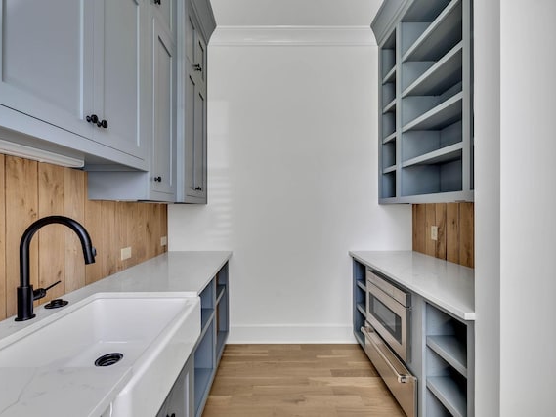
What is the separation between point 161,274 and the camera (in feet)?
5.76

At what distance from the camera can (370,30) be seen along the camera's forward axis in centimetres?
276

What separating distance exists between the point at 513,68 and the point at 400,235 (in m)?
1.95

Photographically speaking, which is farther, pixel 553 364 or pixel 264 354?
pixel 264 354

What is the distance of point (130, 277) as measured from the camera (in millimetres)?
1679

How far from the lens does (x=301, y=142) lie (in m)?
2.78

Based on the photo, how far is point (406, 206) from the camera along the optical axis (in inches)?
113

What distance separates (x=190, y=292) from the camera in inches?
53.2

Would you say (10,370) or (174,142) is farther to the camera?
(174,142)

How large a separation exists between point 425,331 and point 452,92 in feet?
5.13

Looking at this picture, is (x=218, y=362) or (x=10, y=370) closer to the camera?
(x=10, y=370)

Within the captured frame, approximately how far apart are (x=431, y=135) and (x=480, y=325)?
161cm

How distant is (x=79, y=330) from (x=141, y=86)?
42.2 inches

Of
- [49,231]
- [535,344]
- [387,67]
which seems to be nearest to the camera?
[535,344]

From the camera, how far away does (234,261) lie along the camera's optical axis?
2761mm

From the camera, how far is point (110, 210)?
1.79 metres

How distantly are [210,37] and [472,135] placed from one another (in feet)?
7.36

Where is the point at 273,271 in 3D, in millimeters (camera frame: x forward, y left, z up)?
(2777, 48, -560)

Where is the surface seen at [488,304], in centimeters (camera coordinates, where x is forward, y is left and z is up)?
(111, -73, -34)

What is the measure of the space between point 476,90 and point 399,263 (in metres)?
1.32

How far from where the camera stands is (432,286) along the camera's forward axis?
5.02 ft

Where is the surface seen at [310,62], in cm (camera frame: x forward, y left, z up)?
(278, -28, 130)

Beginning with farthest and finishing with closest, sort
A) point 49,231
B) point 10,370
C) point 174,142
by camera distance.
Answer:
1. point 174,142
2. point 49,231
3. point 10,370
